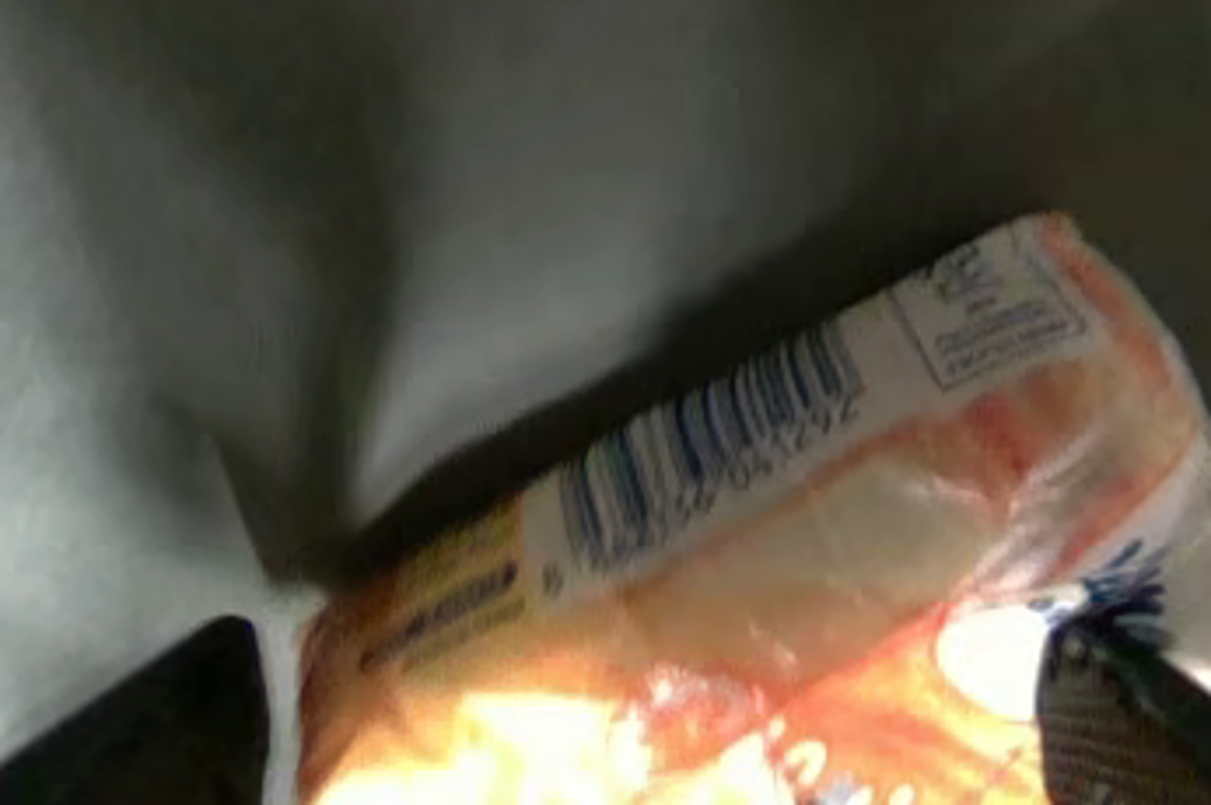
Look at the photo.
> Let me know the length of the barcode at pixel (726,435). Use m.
0.025m.
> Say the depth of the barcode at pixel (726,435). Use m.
0.087m.
